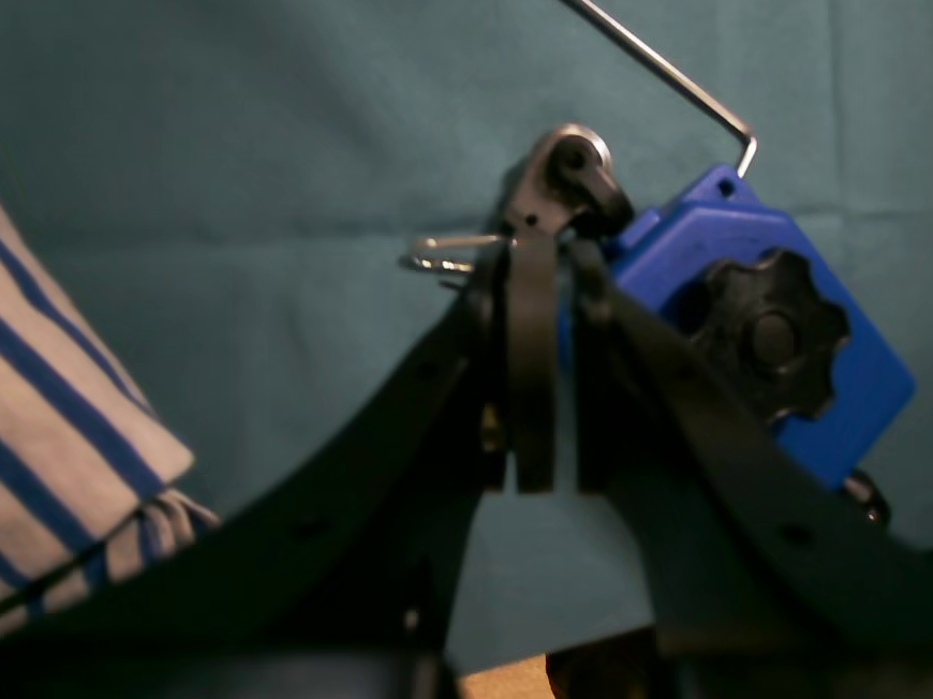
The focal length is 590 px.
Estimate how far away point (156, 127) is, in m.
0.188
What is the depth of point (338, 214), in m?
0.207
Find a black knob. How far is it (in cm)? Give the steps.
Position in the image: (770, 332)
Endpoints: (717, 263), (832, 396)
Apparent size = √((832 - 717)² + (396 - 263)²) = 176 px
Physical size ≈ 6.1 cm
Depth = focal length × physical size / apparent size = 590 × 6.1 / 176 = 20.4 cm
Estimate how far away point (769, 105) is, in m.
0.265
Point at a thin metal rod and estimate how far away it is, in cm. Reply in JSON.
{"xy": [669, 75], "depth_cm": 24.9}
